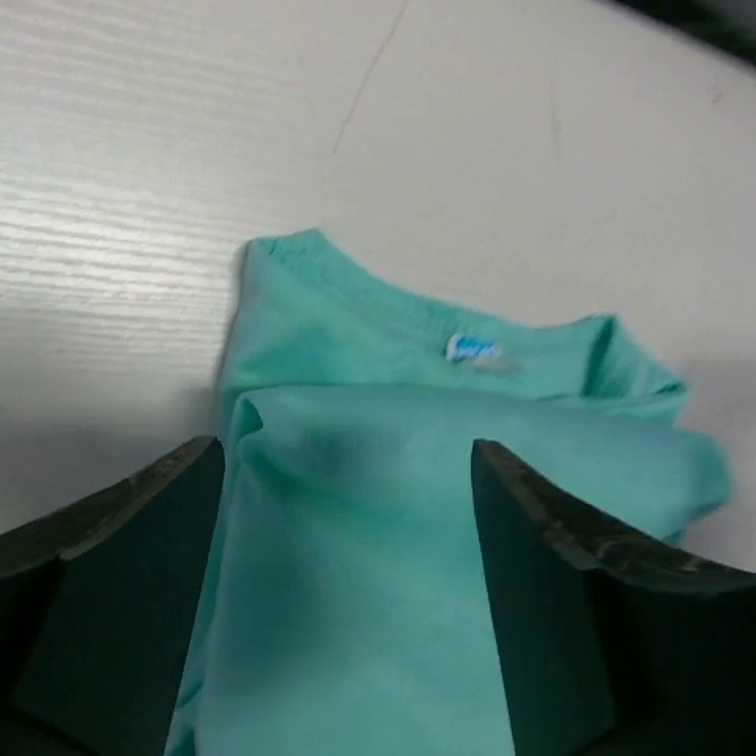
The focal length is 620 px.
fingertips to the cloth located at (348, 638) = 0.086 m
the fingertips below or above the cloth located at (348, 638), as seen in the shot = above
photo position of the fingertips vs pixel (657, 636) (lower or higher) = higher
